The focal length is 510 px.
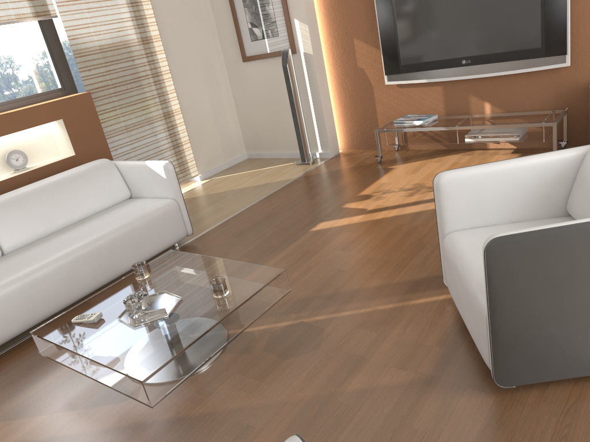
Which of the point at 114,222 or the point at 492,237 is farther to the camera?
the point at 114,222

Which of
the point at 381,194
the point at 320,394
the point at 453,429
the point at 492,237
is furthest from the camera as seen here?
the point at 381,194

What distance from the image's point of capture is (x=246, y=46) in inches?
217

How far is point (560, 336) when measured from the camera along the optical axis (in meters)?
1.76

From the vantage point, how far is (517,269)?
167cm

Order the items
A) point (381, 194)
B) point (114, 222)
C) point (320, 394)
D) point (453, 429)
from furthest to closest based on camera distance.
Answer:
point (381, 194) → point (114, 222) → point (320, 394) → point (453, 429)

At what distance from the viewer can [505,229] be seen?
229 cm

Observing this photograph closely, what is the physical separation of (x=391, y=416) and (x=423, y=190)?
2413 mm

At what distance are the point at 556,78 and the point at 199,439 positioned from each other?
384 centimetres

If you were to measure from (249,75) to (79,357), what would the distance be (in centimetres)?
402

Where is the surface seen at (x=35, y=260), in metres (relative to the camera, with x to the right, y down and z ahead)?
(-1.59, 0.25, 3.13)

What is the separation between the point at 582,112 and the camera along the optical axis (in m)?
4.11

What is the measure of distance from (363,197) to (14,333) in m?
2.61

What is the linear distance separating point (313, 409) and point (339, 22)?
4074 millimetres

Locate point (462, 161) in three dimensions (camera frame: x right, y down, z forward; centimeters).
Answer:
(147, -52, 448)

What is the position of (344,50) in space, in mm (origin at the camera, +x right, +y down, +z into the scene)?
(501, -1716, 5132)

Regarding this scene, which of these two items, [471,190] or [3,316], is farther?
[3,316]

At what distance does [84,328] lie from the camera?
7.81 feet

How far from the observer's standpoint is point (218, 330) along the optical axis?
220 centimetres

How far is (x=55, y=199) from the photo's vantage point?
368 cm

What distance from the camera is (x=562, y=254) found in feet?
5.40

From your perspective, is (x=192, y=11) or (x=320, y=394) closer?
(x=320, y=394)

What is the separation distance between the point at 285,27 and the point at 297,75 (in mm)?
477
